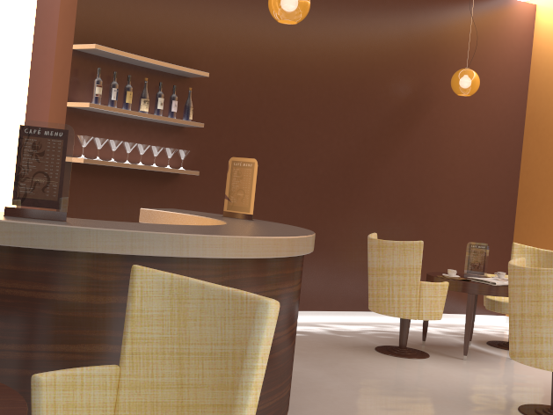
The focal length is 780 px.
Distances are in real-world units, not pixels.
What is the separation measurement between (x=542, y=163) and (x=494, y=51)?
140 cm

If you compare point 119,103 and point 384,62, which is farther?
point 384,62

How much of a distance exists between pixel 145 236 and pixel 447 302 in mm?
6312

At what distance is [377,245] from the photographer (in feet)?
22.0

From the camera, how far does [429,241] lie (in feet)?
28.8

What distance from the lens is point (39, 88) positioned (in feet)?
23.3

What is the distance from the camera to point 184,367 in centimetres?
265

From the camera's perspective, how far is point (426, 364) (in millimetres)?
6525

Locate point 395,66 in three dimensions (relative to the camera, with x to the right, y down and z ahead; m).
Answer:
(1.29, -1.53, 8.43)

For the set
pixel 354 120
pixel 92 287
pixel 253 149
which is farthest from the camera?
pixel 354 120

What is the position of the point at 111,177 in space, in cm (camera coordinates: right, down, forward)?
(-136, -25, 642)

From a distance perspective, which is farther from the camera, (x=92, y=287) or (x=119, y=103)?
(x=119, y=103)

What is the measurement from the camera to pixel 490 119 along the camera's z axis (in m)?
9.03

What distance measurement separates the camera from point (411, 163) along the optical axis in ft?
28.3

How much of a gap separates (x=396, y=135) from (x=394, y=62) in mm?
790

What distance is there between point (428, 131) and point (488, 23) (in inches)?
58.7

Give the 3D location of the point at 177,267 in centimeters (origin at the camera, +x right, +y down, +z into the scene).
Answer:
(-43, 26, 336)

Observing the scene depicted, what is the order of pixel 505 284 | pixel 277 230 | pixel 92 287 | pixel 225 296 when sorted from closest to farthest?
pixel 225 296
pixel 92 287
pixel 277 230
pixel 505 284

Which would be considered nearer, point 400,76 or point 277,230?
point 277,230

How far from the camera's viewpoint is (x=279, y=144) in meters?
7.72

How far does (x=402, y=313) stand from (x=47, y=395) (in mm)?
4513

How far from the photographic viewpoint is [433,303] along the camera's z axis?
6.61m

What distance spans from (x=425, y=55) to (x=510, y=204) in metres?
2.07
